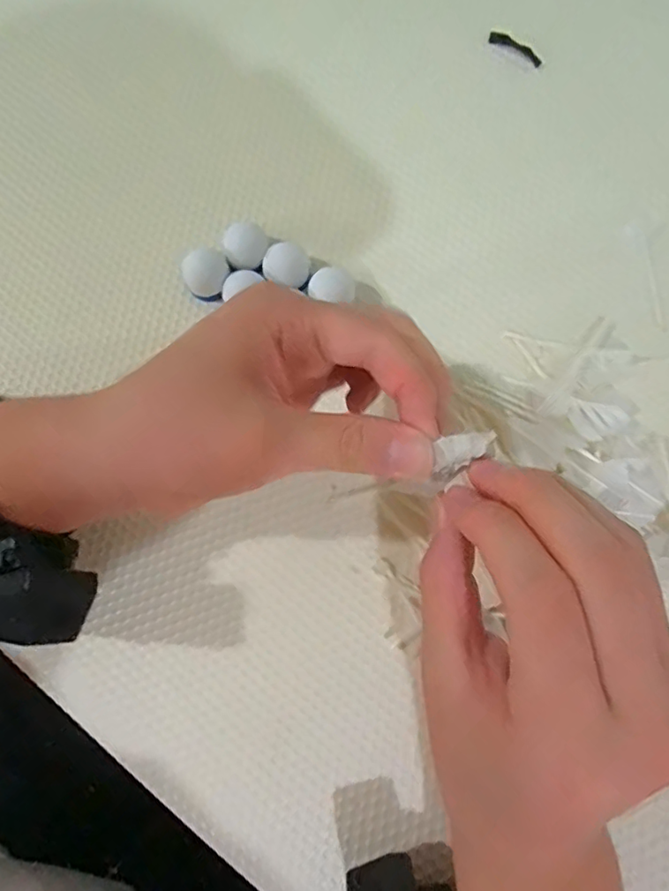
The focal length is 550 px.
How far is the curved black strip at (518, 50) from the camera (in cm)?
34.8
